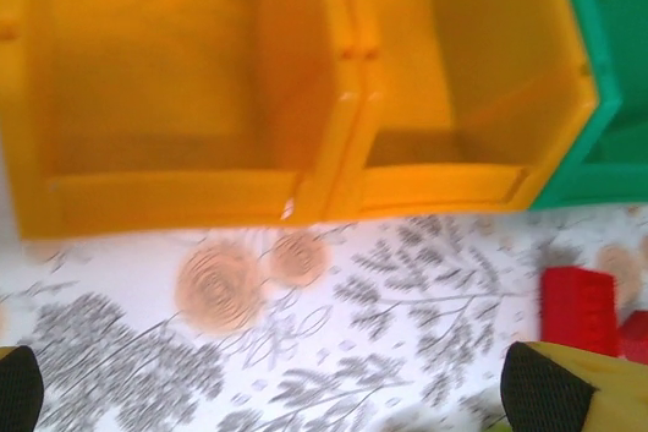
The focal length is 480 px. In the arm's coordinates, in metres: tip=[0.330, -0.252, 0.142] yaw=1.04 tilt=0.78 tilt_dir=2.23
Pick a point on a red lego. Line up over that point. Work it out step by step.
Red lego: pixel (578, 296)
Going straight down, the gripper lands at: (170, 343)
Gap right in the image: about 0.218 m
Gap up in the image: about 0.019 m
Image right, in the arm's axes = (cos(yaw), sin(yaw)) = (cos(1.04), sin(1.04)) = (0.506, 0.862)
Image up, in the arm's axes = (-sin(yaw), cos(yaw)) = (-0.862, 0.506)
Move = gap right * image right + gap up * image up = 0.218 * (0.506, 0.862) + 0.019 * (-0.862, 0.506) = (0.094, 0.198) m
Target = tip + move = (0.330, -0.252) + (0.094, 0.198) = (0.424, -0.054) m
Length of the move = sqrt(0.094^2 + 0.198^2) = 0.219 m
Lined up already (within 0.02 m)? 0.219 >= 0.02, so no
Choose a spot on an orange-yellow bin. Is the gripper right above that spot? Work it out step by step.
Orange-yellow bin: pixel (176, 87)
Going straight down, the gripper lands at: (170, 343)
Gap right in the image: about -0.003 m
Gap up in the image: about 0.119 m
Image right, in the arm's axes = (cos(yaw), sin(yaw)) = (cos(1.04), sin(1.04)) = (0.506, 0.862)
Image up, in the arm's axes = (-sin(yaw), cos(yaw)) = (-0.862, 0.506)
Move = gap right * image right + gap up * image up = -0.003 * (0.506, 0.862) + 0.119 * (-0.862, 0.506) = (-0.104, 0.058) m
Target = tip + move = (0.330, -0.252) + (-0.104, 0.058) = (0.226, -0.194) m
Length of the move = sqrt((-0.104)^2 + 0.058^2) = 0.119 m
Lined up (within 0.02 m)? 0.119 >= 0.02, so no
